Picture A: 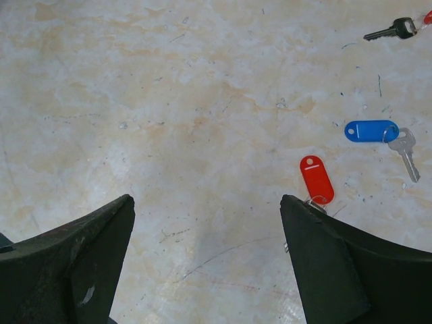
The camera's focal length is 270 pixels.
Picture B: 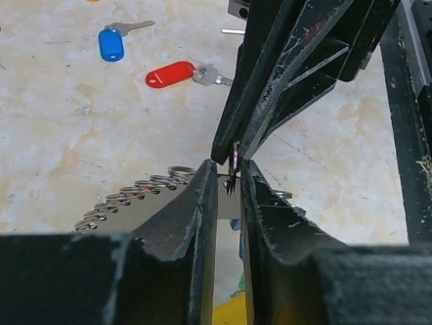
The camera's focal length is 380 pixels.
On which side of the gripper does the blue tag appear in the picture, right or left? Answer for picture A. Right.
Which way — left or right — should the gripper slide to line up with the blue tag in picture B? Left.
